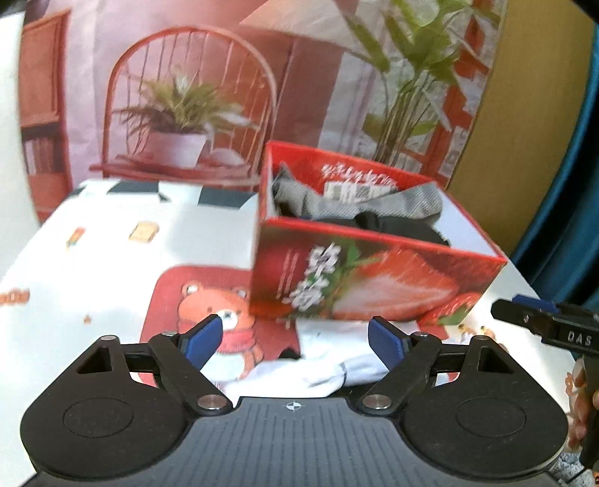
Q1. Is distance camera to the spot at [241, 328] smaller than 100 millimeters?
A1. no

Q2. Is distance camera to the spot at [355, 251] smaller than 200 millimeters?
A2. no

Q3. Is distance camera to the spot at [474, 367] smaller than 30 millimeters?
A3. no

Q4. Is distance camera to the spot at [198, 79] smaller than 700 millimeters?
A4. yes

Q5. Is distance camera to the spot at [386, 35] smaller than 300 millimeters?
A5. no

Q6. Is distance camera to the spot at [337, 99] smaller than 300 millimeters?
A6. no

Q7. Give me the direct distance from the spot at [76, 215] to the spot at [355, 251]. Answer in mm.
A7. 446 millimeters

